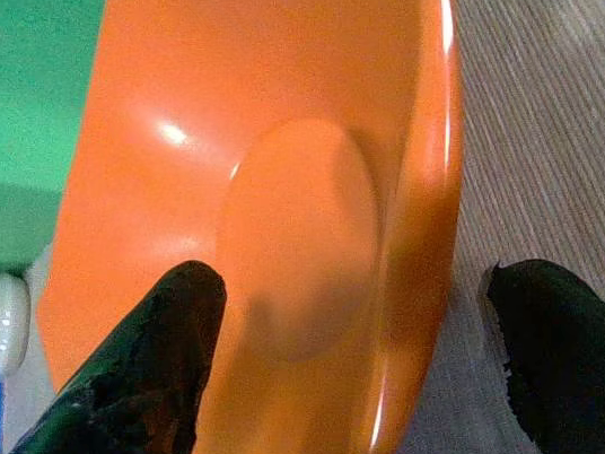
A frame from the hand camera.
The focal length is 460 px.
Input: Quick one: how much further out is the spot at (157,249) than the spot at (546,424)? Answer in a sentence.
Output: The depth gap between the spot at (546,424) and the farther spot at (157,249) is 126 mm.
Input: By how much does the camera's distance to the spot at (151,136) exceed its distance to the spot at (531,304)? Answer in a sentence.
Output: Relative to the spot at (531,304), the spot at (151,136) is further back by 118 mm.
Input: Is the spot at (428,71) or is the spot at (102,250) the farther one from the camera? Answer in a sentence.
Output: Of the spot at (428,71) and the spot at (102,250), the one sitting further away is the spot at (102,250).
Input: From this vantage point, how far off is the spot at (423,107)? Answer in a sentence.
Output: The range from the camera to the spot at (423,107) is 68 mm.
Input: Taking depth into account, what's the distance between the spot at (102,250) and the spot at (531,304)? Answer in a sentence.
Output: From the spot at (102,250) to the spot at (531,304) it is 180 mm.
